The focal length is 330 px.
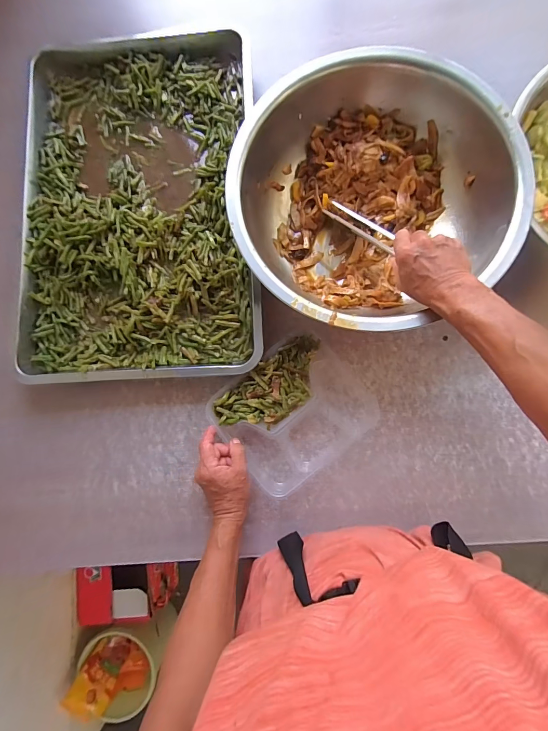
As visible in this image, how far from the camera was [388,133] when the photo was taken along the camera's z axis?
50.5 centimetres

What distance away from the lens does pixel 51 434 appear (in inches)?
22.07

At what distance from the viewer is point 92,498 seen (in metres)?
0.543

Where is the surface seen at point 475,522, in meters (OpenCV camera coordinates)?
(0.294, 0.228, 0.487)

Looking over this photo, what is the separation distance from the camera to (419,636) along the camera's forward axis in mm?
227

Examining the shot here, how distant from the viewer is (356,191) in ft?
1.729

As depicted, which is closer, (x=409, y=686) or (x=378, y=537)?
(x=409, y=686)

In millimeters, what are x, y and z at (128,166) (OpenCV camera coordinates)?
(-249, -341, 563)

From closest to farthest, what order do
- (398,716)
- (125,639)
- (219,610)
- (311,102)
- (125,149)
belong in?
(398,716), (219,610), (311,102), (125,149), (125,639)

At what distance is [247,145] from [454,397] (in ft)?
1.560

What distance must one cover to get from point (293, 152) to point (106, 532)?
0.682m

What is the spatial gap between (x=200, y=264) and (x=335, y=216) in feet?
0.723

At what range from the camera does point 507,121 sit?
1.378 ft

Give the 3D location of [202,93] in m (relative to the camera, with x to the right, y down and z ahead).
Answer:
(-0.120, -0.457, 0.547)

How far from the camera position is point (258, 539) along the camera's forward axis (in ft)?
1.686

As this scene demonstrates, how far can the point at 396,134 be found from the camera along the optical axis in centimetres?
50.8

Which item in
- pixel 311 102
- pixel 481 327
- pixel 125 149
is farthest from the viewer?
pixel 125 149

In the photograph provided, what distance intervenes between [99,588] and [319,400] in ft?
3.399

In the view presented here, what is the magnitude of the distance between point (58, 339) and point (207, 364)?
247mm

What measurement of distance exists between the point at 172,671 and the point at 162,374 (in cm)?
34.0

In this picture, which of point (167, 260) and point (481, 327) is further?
point (167, 260)

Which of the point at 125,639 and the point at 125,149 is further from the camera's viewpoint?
the point at 125,639

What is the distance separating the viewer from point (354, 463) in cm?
51.0
